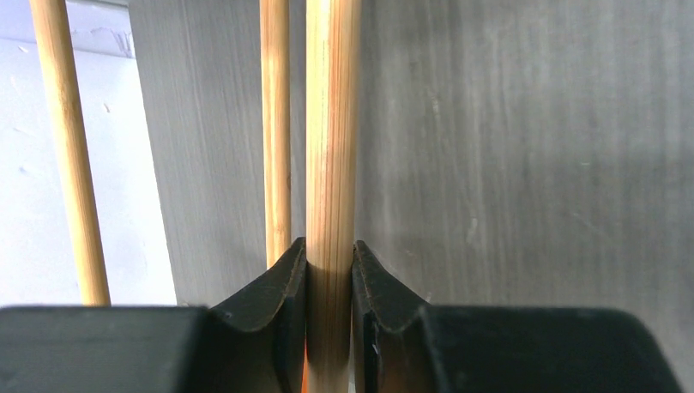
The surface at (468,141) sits seventeen centimetres from the camera.
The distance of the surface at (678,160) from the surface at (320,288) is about twelve centimetres.
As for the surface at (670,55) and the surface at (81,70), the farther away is the surface at (81,70).
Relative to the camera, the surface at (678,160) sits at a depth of twelve centimetres.
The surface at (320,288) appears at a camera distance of twelve centimetres.
